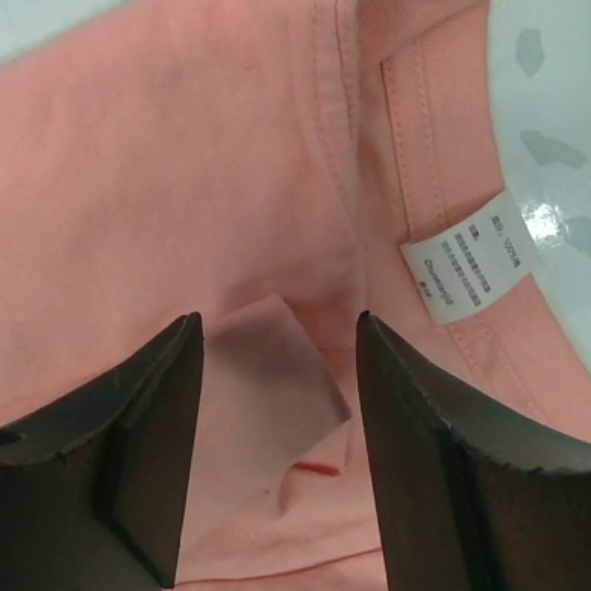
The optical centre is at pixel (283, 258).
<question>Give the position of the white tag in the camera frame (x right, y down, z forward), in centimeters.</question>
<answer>(4.9, 0.3, 16.1)</answer>
